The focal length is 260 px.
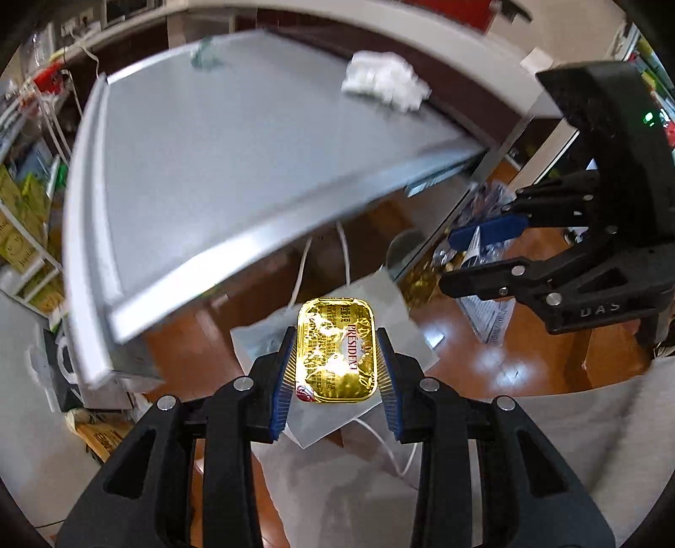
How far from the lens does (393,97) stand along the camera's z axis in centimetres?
21.7

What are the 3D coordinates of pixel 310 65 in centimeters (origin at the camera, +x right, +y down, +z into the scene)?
(-3.3, -29.2, 27.2)

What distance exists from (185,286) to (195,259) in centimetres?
1.7

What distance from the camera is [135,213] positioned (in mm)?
132

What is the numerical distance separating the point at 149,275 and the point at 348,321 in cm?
11.2

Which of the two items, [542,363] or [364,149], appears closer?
[364,149]

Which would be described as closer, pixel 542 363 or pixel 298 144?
pixel 298 144

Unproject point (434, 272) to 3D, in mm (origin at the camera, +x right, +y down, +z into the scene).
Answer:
(330, -9, 805)

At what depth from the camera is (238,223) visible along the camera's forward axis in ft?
0.465

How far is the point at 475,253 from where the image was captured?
6.19 inches

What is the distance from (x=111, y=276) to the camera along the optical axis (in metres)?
0.111

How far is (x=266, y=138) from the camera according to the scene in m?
0.180

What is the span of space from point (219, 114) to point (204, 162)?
7.5 cm

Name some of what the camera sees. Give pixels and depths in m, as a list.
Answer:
- table (236, 139): 0.175 m

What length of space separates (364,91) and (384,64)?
1.84 inches

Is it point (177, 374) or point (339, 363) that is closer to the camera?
point (339, 363)

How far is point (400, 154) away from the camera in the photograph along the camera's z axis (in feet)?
0.643

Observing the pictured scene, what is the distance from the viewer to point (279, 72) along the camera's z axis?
0.249 metres
